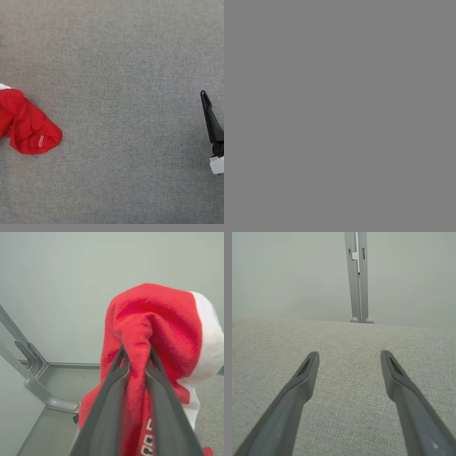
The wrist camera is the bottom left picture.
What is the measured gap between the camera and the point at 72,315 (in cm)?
66.1

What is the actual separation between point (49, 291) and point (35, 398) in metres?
0.430

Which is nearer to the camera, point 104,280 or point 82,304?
point 104,280

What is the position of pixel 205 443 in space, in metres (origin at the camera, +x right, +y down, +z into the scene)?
(0.154, 0.165, 0.249)

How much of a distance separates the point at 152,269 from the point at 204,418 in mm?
394

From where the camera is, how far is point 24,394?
64.0 cm

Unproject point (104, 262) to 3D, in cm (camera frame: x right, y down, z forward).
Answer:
(-2.2, -24.1, 47.2)

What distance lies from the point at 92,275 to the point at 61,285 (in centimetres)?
12.9

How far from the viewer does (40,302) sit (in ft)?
2.143

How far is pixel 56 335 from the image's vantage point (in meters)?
0.780

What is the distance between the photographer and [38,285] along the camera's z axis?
599 millimetres

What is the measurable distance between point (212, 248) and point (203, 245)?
25 millimetres

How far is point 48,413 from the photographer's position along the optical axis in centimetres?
73.1

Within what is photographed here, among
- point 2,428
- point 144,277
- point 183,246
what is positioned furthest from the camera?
point 2,428

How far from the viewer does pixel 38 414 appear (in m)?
0.710

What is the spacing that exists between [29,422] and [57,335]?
1.217ft

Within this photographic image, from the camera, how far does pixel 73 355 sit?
2.831ft

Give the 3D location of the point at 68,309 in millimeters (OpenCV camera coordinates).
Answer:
(-163, -135, 641)

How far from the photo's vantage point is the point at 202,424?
271 millimetres

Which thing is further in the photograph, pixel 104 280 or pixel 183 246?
pixel 104 280

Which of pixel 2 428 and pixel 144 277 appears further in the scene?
pixel 2 428

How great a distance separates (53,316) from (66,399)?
1.252 feet

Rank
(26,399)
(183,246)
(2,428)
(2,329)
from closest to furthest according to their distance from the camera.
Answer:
(183,246), (2,428), (26,399), (2,329)
